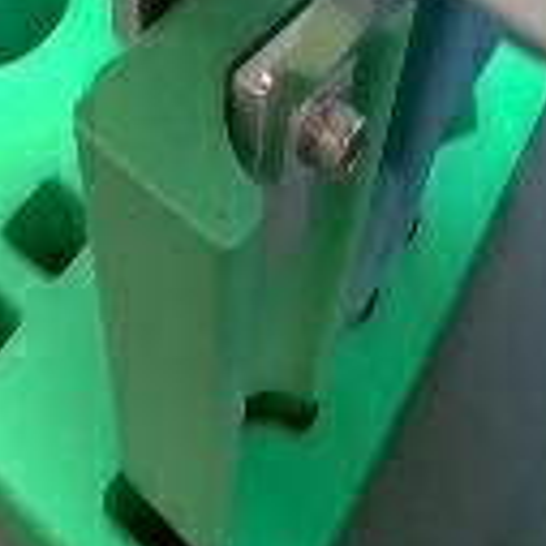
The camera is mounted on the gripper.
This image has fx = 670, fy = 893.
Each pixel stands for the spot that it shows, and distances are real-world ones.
What's the distance between point column 212, row 199 and point column 462, row 144? Roughly is fine. Write numbers in words.
seventeen centimetres
What's the distance to point column 135, row 260 from the camera position? Roughly is fine. Write numbers in words.
thirteen centimetres
In this picture, how far from the camera is point column 462, row 144? Roughly is fine. Write numbers in words.
twenty-six centimetres
what's the real distance point column 230, row 376 to point column 126, row 401
Roughly is fine. Write numbers in words.
four centimetres
Please compare point column 230, row 376 and point column 212, row 199 and say which is nearer to the camera.
point column 212, row 199
Estimate the distance between the camera and point column 178, row 285. Roughly is fine. Write numbers in words.
twelve centimetres
What's the distance from my viewpoint to point column 113, row 221? Roughly is fine. Write numbers in words.
thirteen centimetres
